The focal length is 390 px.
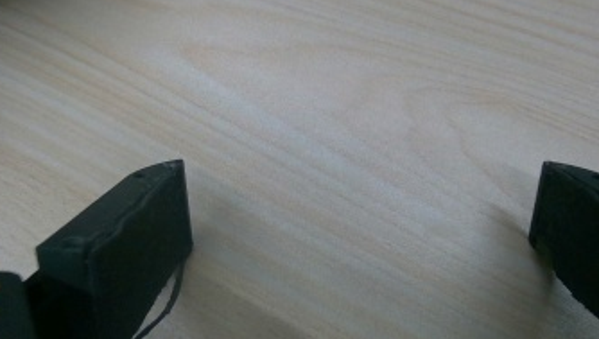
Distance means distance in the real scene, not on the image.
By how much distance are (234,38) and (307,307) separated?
0.294ft

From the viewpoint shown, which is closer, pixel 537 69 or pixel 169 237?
pixel 169 237

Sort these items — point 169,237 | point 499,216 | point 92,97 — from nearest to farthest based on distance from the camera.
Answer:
point 169,237 < point 499,216 < point 92,97

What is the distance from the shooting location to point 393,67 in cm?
12.3

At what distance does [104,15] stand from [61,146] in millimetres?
53

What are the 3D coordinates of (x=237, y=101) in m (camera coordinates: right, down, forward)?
(-0.019, -0.021, 0.121)

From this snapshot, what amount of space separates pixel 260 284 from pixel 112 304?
1.60 inches

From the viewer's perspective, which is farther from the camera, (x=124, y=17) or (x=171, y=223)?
(x=124, y=17)

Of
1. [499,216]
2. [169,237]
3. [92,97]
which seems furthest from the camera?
[92,97]

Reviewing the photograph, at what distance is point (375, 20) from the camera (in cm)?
13.2

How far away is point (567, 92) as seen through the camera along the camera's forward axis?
0.379 ft

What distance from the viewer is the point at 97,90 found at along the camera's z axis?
0.126m

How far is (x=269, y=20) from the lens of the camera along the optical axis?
13.5 centimetres

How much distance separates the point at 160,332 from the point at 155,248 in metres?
0.032

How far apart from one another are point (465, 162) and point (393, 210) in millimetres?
26

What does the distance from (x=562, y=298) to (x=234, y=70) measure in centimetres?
11.1

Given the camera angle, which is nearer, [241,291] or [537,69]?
[241,291]

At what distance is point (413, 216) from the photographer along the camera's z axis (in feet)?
0.335

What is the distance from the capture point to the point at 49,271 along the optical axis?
0.058 m

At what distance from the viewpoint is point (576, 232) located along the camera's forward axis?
0.072 metres

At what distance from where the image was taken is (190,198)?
4.28 inches

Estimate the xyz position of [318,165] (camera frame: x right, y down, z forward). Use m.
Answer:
(0.006, -0.001, 0.110)

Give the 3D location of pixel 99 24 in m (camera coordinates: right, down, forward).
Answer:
(-0.070, -0.051, 0.139)
